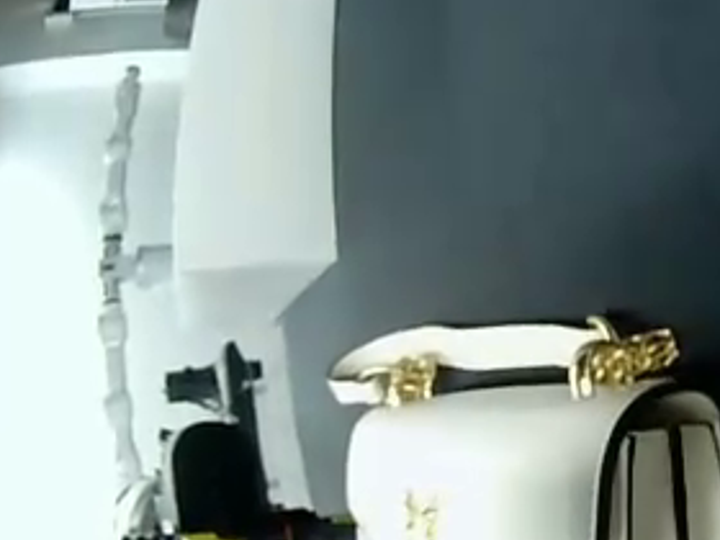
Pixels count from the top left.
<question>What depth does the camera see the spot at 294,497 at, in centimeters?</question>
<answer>The spot at 294,497 sits about 76.9 centimeters away.</answer>
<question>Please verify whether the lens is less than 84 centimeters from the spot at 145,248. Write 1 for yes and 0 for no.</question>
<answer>0</answer>
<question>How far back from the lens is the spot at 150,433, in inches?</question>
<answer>Close to 85.3 inches.</answer>
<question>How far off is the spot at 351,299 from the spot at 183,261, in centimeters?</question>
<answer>Close to 14.6 centimeters.</answer>
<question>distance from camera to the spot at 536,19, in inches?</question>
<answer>Around 8.6 inches.</answer>
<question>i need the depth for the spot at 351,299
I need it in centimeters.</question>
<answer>44.2 centimeters or so.</answer>
